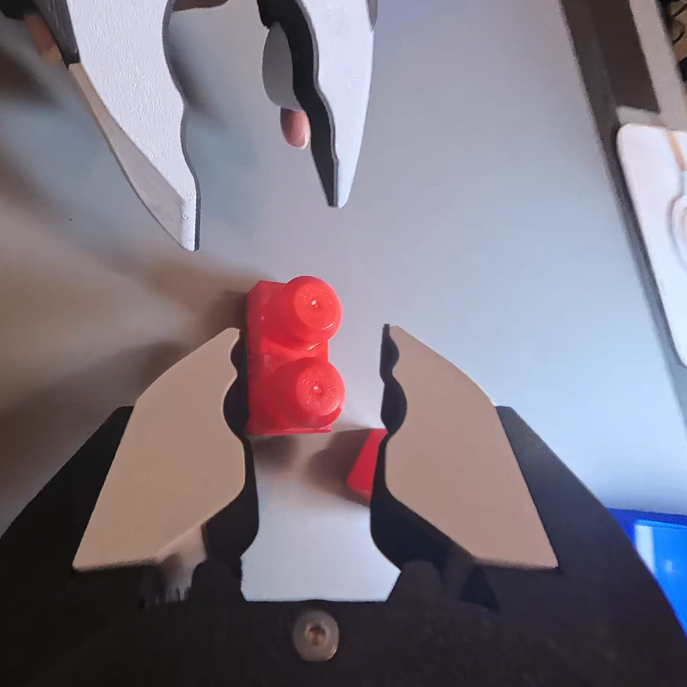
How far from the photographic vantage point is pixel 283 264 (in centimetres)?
18.9

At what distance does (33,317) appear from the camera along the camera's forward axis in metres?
0.135

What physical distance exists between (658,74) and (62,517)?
2.007 ft

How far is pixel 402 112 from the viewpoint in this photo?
0.815 feet

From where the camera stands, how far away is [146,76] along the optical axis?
4.13 inches

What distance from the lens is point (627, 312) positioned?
33.3cm

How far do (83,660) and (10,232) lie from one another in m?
0.151

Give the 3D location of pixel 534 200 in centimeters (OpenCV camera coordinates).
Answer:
(13.5, -10.2, 29.9)

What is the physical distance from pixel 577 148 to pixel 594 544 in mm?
364

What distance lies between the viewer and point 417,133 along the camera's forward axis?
251 mm

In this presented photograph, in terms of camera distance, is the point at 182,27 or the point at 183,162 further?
the point at 182,27

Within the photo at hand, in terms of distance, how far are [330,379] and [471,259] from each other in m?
0.152

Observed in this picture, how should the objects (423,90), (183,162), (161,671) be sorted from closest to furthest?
(161,671)
(183,162)
(423,90)

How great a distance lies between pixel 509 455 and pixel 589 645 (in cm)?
3.3

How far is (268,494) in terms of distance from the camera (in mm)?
166

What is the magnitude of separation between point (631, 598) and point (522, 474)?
23 mm

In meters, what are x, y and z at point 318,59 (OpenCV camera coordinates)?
(-0.009, -0.088, 0.127)

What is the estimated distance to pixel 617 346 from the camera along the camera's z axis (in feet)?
1.041

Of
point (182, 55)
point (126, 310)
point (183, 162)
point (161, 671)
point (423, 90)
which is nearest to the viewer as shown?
point (161, 671)

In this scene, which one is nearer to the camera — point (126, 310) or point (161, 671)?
point (161, 671)

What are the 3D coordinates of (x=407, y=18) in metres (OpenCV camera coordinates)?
(0.039, -0.208, 0.266)

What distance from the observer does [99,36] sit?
0.318 ft
